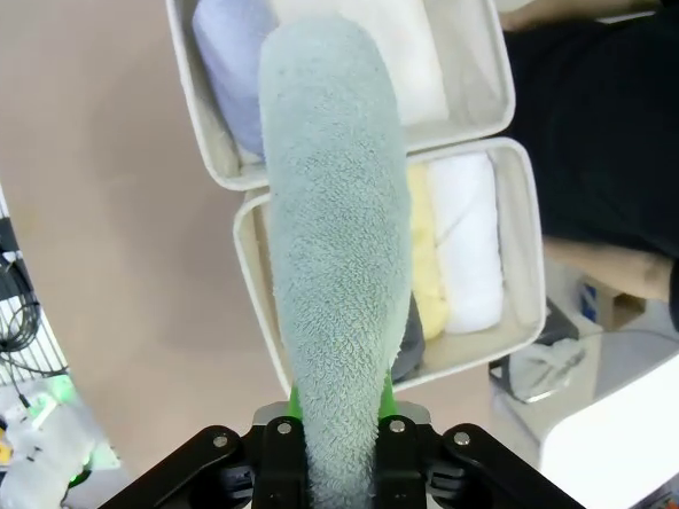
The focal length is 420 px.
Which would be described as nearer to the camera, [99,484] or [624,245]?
[624,245]

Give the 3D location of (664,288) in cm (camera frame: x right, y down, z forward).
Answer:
(40.7, 3.8, 40.8)

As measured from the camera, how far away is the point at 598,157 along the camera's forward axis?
0.391m

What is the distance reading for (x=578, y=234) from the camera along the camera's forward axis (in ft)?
1.663

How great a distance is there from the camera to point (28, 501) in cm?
43.5

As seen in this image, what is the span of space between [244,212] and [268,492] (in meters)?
0.279

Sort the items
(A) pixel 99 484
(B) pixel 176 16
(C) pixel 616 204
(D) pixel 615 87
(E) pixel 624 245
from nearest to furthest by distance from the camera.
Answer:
(B) pixel 176 16
(D) pixel 615 87
(C) pixel 616 204
(E) pixel 624 245
(A) pixel 99 484

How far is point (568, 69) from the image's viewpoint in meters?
0.415

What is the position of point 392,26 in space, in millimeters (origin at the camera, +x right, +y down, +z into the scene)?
(63, -265, 434)

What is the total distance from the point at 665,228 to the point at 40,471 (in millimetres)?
923

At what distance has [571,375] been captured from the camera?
1.154 metres

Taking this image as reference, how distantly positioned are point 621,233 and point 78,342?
0.721 meters

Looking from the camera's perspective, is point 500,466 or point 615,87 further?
point 615,87

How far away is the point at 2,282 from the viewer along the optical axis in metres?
0.563

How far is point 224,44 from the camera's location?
31.3cm

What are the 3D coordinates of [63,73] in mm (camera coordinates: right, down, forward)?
(-331, -222, 393)

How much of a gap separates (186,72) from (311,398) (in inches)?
11.44

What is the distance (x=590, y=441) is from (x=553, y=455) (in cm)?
10.1

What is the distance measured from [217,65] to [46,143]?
10.33 inches

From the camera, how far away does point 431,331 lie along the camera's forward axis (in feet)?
1.529

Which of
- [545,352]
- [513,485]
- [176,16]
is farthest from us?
[545,352]

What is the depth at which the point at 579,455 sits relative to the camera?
0.723 metres

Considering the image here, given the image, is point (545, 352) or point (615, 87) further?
point (545, 352)
